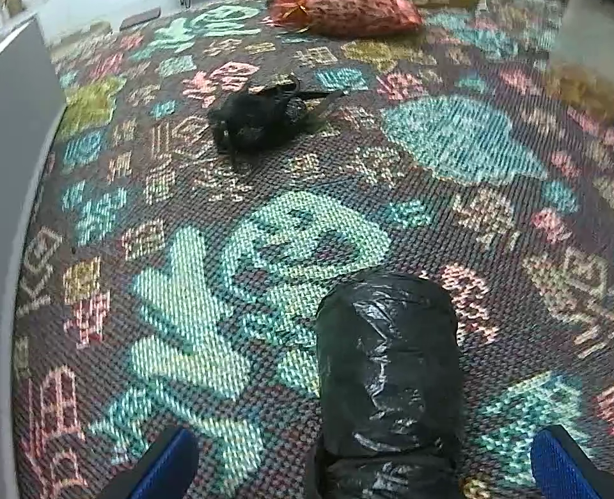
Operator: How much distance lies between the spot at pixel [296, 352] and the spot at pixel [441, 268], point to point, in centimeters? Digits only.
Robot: 7.4
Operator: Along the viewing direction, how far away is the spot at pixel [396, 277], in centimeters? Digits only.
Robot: 12.0
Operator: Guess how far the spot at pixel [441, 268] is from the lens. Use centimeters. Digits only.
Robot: 16.9
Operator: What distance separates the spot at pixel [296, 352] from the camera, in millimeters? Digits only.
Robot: 149
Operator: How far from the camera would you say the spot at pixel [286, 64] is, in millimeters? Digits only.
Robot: 297
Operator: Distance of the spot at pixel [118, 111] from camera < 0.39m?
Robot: Yes
